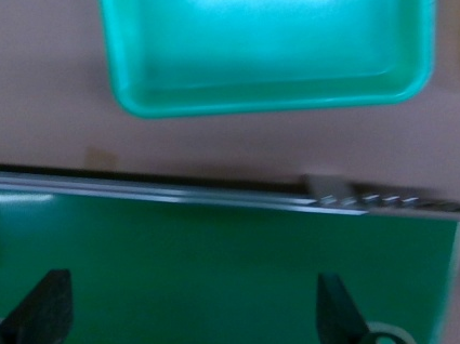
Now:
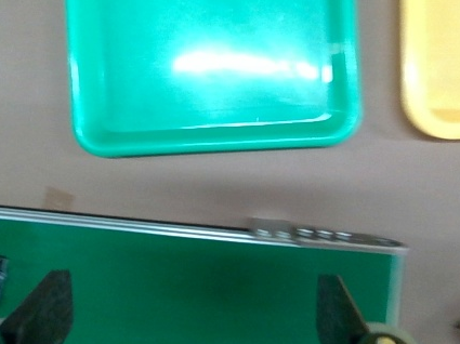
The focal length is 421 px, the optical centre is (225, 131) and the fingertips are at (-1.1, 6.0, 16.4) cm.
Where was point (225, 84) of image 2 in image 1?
[276, 35]
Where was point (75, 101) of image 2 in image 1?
[113, 59]
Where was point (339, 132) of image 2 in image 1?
[405, 90]
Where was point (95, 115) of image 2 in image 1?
[134, 72]
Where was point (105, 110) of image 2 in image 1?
[144, 67]
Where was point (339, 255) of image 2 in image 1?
[403, 222]
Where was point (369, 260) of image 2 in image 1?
[434, 225]
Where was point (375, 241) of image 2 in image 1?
[441, 207]
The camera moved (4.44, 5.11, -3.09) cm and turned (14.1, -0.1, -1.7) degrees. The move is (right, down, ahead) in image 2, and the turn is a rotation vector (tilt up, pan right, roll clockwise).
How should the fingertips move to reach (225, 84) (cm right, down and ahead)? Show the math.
Match in image 1: (276, 35)
Lens distortion: small
With the camera's turn undone = (276, 35) rotated by (-14.1, 0.1, 1.7) degrees = (277, 142)
Parallax in y = 142 − 84 = 58 px
Pixels from centre = 142 − 131 = 11 px
Depth = (focal length × move down − pixels from centre × move ahead) / parallax = (421 × 5.11 − 11 × (-3.09)) / 58 = (2151.31 − (-33.99)) / 58 = 2185.3 / 58 = 37.7 cm
Right of the camera = (x − centre x) × depth / focal length = (225 − 225) × 37.7 / 421 = 0.0 cm
Down from the camera = (y − centre y) × depth / focal length = (84 − 131) × 37.7 / 421 = -4.2 cm
From the fingertips = (right, down, depth) − fingertips = (0.0, -4.2, 37.7) − (-1.1, 6.0, 16.4) = (1.1, -10.2, 21.3) cm
Is that point where the fingertips would close? no
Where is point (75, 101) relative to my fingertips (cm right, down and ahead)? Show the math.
Match in image 1: (113, 59)
Lens distortion: small
With the camera's turn undone = (113, 59) rotated by (-14.1, 0.1, 1.7) degrees = (116, 160)
Parallax in y = 160 − 101 = 59 px
Pixels from centre = 160 − 131 = 29 px
Depth = (focal length × move down − pixels from centre × move ahead) / parallax = (421 × 5.11 − 29 × (-3.09)) / 59 = (2151.31 − (-89.61)) / 59 = 2240.92 / 59 = 38.0 cm
Right of the camera ≈ -13.7 cm
Down from the camera ≈ -2.8 cm
From the fingertips = (right, down, depth) − fingertips = (-13.7, -2.8, 38.0) − (-1.1, 6.0, 16.4) = (-12.6, -8.8, 21.6) cm
Is that point where the fingertips would close? no
